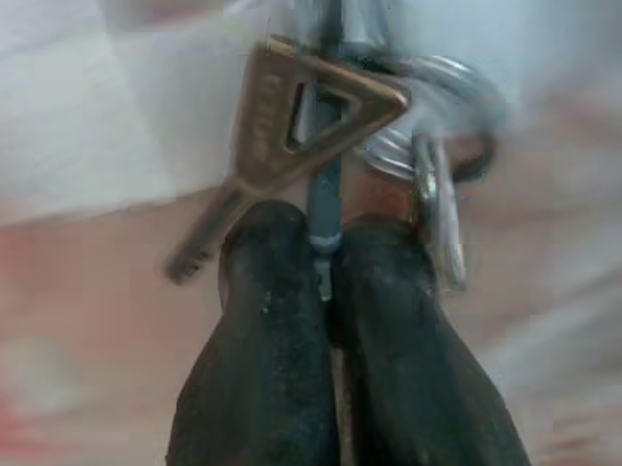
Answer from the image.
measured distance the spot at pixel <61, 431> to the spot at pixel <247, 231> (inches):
5
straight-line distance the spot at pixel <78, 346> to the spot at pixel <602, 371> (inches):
7
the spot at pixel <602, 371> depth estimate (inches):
8
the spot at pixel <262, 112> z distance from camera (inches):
4
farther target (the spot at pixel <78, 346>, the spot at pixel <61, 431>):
spot at pixel <61, 431>
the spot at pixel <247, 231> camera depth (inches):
4
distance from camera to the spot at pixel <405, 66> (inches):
4
